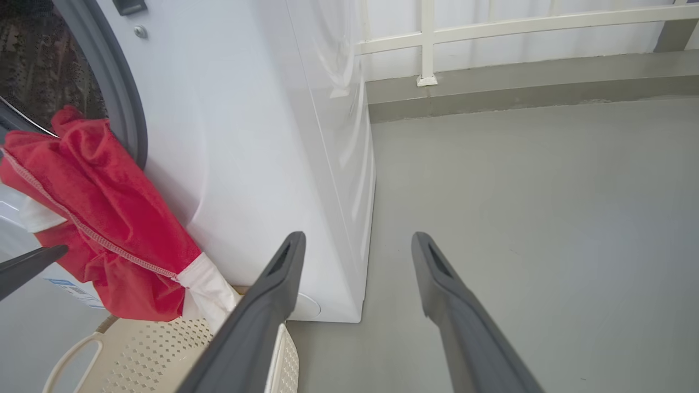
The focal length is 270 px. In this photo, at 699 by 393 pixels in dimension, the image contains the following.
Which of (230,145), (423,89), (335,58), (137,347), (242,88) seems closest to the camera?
(242,88)

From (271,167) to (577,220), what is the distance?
0.543m

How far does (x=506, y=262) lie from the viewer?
0.445m

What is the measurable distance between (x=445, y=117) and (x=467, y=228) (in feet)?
1.536

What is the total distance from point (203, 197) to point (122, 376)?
0.321 meters

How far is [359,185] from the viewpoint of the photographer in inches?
17.18

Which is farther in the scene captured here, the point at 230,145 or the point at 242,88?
the point at 230,145

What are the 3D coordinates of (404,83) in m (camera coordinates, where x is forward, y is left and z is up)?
(0.939, -0.189, 0.392)

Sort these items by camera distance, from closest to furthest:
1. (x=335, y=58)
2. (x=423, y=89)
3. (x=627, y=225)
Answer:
(x=335, y=58)
(x=627, y=225)
(x=423, y=89)

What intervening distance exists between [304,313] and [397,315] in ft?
0.464

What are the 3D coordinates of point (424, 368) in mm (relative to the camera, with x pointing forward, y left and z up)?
(351, -98, -227)

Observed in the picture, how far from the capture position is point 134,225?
233mm

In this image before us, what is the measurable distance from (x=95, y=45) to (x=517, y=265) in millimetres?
567

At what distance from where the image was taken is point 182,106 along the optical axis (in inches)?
8.26

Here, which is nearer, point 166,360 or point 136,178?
point 136,178

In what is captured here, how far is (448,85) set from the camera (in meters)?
0.883

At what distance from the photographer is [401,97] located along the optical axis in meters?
0.857

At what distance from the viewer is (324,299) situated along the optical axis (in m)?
0.356

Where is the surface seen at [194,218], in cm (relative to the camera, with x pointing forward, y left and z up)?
(28.0, 16.3, -2.4)

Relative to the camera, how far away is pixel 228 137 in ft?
0.684

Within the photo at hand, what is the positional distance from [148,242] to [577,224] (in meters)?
0.631

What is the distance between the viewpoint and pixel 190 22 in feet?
0.517

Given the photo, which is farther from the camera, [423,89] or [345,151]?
[423,89]
